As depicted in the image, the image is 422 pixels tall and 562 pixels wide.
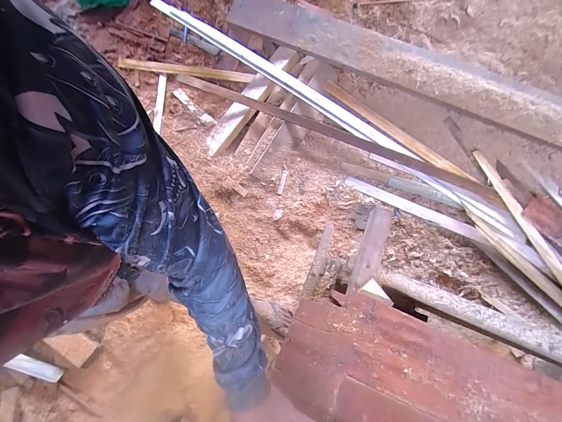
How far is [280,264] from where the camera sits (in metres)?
1.19

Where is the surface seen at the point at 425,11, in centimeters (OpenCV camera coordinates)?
(74.9, -103.3, 136.5)

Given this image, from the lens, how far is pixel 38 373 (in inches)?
39.81

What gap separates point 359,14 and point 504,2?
0.68 meters

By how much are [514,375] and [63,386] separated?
1440mm

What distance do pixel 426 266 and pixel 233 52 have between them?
1493 mm

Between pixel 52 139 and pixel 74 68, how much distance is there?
0.04 m

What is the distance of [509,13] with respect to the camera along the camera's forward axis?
1.21 meters

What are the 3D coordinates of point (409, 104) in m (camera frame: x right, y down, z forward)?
(0.652, -0.540, 1.341)

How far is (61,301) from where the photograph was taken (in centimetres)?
32.0

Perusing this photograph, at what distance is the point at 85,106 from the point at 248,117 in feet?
4.41

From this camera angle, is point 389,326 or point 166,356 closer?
point 389,326

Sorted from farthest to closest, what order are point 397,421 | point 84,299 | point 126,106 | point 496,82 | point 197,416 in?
point 496,82, point 197,416, point 397,421, point 84,299, point 126,106

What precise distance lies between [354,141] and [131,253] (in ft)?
4.15

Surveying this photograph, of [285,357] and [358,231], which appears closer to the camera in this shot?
[285,357]

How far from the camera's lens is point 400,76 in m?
1.27

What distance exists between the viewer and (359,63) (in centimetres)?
132.4

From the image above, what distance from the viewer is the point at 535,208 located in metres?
1.17

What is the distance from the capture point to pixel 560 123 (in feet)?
3.71

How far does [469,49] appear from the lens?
4.257ft

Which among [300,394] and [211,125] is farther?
[211,125]

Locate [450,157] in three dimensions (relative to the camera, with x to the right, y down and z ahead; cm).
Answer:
(85.1, -26.7, 132.3)

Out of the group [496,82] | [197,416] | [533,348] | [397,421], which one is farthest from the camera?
[496,82]
